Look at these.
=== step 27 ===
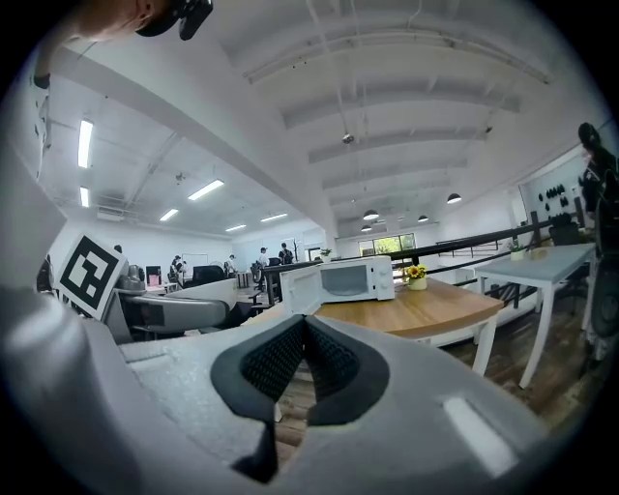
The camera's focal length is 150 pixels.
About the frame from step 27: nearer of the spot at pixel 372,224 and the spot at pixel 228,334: The spot at pixel 228,334
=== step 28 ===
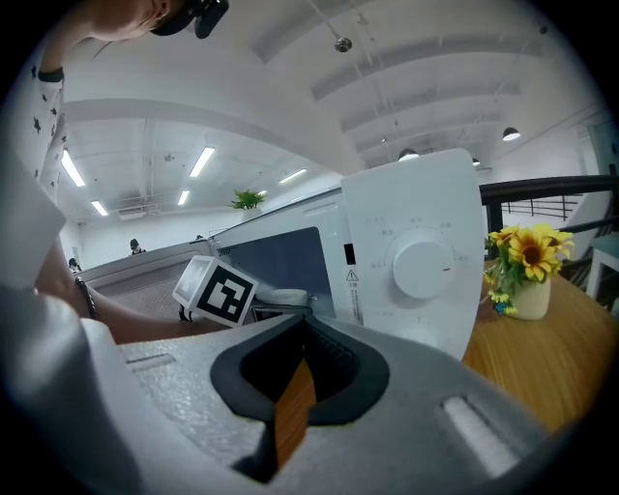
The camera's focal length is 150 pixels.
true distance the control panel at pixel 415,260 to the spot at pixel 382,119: 15.0 feet
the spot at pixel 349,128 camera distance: 10.5 feet
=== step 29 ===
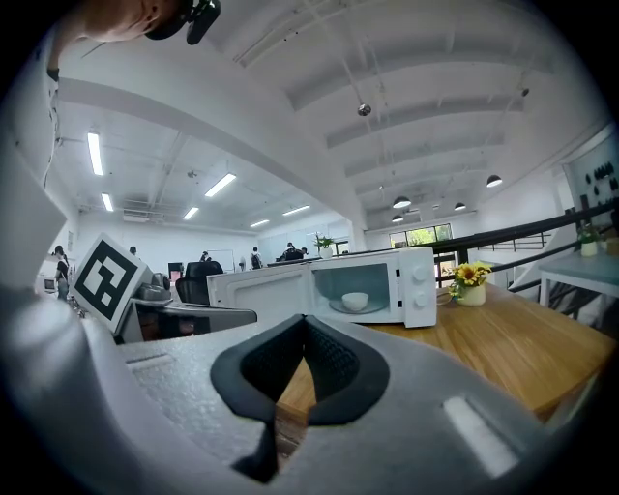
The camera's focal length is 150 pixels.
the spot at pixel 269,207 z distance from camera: 17.9 feet
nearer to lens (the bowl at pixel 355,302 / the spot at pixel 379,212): The bowl at pixel 355,302
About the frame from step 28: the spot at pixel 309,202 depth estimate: 0.5 feet
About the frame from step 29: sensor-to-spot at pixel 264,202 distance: 16.9 feet
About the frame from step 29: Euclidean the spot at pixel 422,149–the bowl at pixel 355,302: 16.0 feet
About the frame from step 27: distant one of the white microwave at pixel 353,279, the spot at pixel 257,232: The spot at pixel 257,232
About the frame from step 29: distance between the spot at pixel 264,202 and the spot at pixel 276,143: 12.1 feet
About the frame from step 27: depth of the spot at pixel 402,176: 13.6 feet
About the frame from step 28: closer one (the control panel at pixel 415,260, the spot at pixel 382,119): The control panel at pixel 415,260
